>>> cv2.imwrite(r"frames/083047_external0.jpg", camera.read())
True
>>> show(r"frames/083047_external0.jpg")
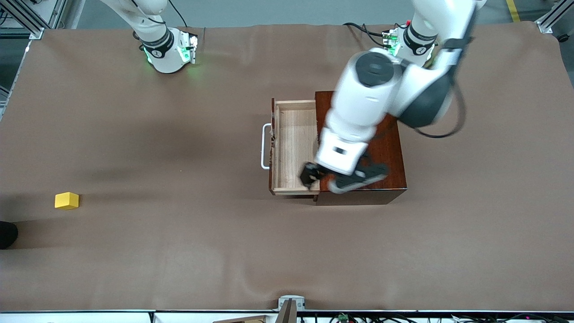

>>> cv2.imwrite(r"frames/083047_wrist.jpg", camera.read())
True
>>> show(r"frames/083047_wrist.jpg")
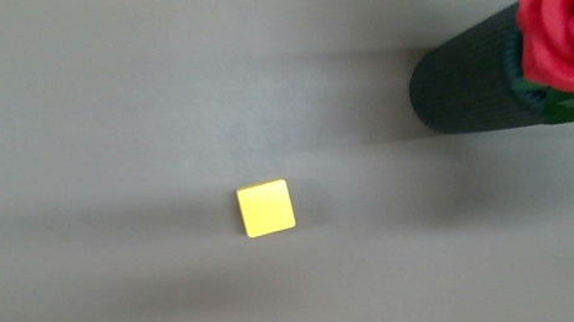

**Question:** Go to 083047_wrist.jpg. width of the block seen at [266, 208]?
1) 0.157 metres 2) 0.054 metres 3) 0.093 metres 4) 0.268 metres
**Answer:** 2) 0.054 metres

